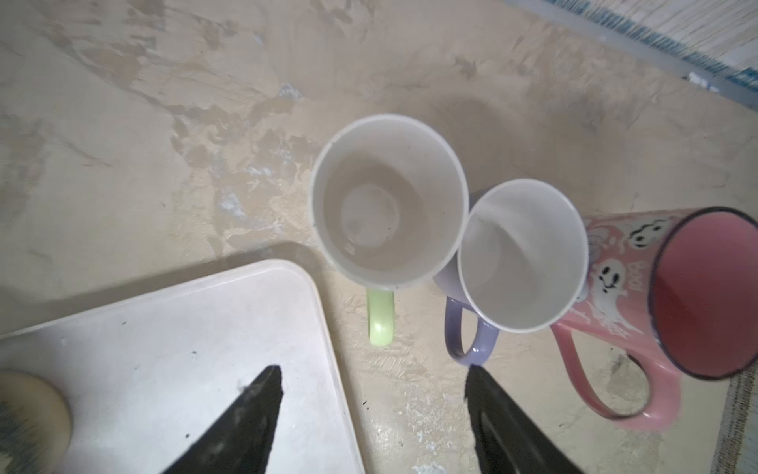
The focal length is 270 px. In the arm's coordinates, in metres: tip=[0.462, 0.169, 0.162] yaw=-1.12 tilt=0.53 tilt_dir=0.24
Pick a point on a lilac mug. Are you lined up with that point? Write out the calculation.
Lilac mug: at (520, 254)
Where the gripper would land: (352, 303)
Error right in the image ≈ 0.137 m
Error up in the image ≈ 0.040 m
Image right, in the arm's axes = (cos(yaw), sin(yaw)) = (cos(-1.12), sin(-1.12)) = (0.436, -0.900)
Image up, in the arm's axes = (-sin(yaw), cos(yaw)) = (0.900, 0.436)
Move = error right * image right + error up * image up = 0.137 * (0.436, -0.900) + 0.040 * (0.900, 0.436) = (0.096, -0.106) m
New position = tip + move = (0.462, 0.169) + (0.096, -0.106) = (0.558, 0.063) m
Length of the move = sqrt(0.096^2 + (-0.106)^2) = 0.143 m
Lined up (within 0.02 m)? 0.143 >= 0.02, so no
